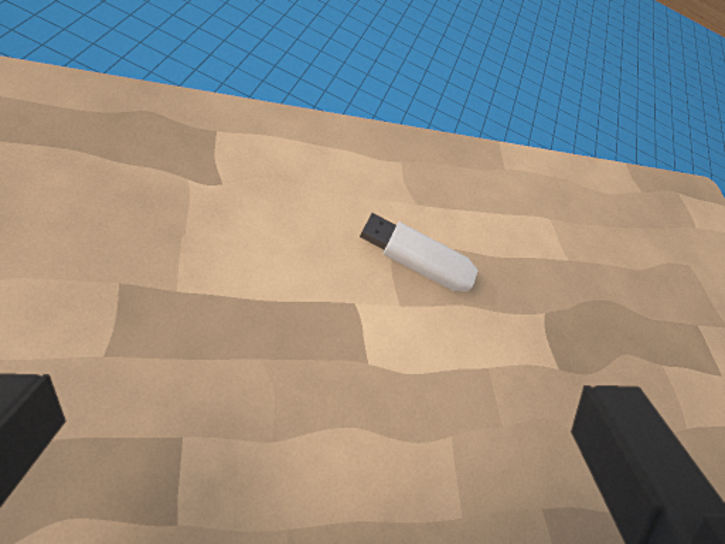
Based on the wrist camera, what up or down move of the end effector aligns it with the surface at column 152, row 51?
0.058 meters up.

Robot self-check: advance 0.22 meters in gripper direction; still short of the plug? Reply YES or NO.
NO.

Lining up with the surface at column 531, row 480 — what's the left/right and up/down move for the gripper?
0.070 meters to the right, then 0.078 meters down.

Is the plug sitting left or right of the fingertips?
Right.

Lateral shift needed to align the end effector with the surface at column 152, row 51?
0.092 meters to the left.

